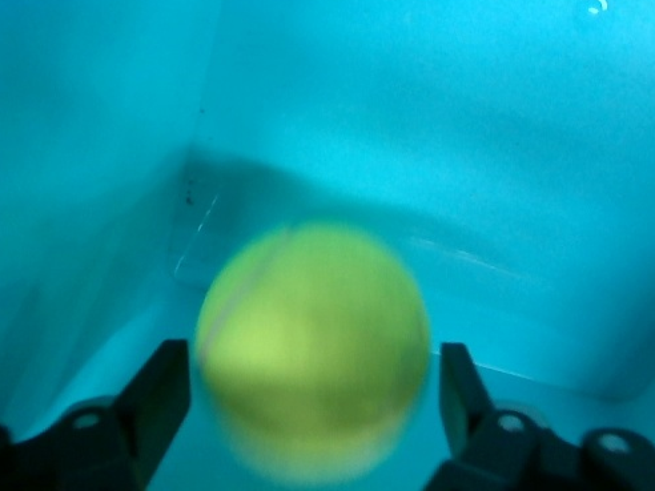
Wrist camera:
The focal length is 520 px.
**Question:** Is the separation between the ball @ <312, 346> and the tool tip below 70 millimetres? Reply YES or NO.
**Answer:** YES

